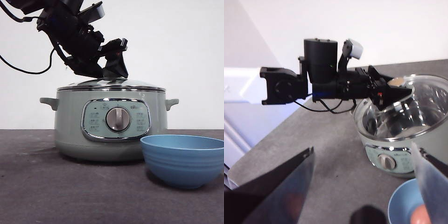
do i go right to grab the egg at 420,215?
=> Yes.
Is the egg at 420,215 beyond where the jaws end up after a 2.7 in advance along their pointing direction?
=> Yes.
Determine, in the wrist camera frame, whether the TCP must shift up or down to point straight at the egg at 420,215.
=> Down.
